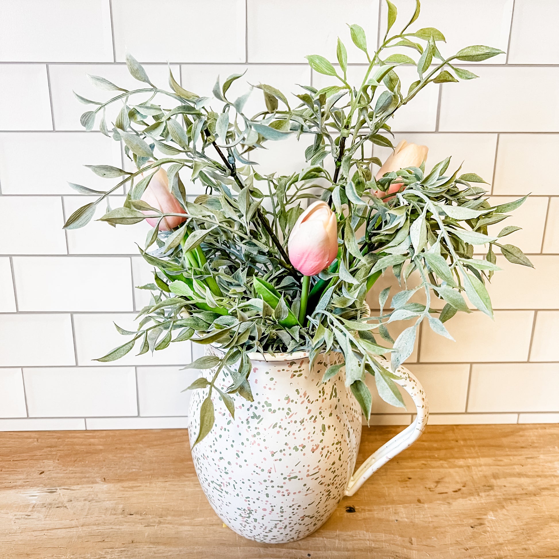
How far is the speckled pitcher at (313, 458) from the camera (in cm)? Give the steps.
Edges: (198, 442), (415, 440)
True size ≈ 22.7 cm
Size in the image = sqrt((415 - 198)^2 + (442 - 440)^2) = 217 px
Focal length ≈ 500 px
Depth = focal length * true size / size in the image = 500 * 22.7 / 217 = 52.3 cm
